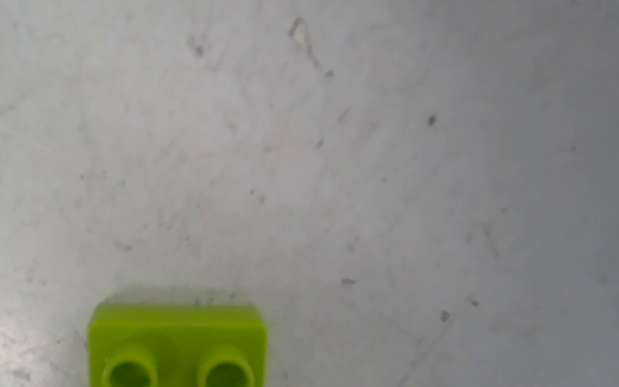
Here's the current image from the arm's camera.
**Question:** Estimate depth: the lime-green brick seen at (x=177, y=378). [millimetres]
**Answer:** 69

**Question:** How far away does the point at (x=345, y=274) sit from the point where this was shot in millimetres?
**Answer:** 88

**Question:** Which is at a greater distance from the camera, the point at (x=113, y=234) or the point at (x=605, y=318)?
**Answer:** point at (x=605, y=318)

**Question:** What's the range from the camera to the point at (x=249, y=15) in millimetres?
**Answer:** 78

